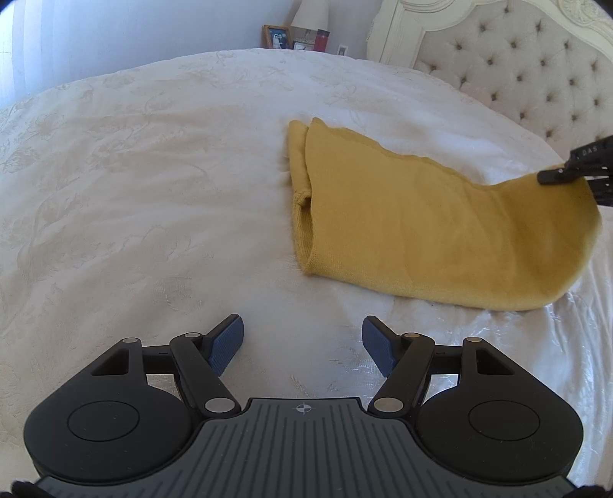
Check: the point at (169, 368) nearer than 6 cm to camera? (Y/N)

N

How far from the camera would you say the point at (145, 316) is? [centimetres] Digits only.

13.6

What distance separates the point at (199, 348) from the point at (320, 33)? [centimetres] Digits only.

142.3

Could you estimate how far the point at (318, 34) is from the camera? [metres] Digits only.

1.038

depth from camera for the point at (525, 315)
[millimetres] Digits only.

197

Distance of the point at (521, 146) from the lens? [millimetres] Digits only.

679

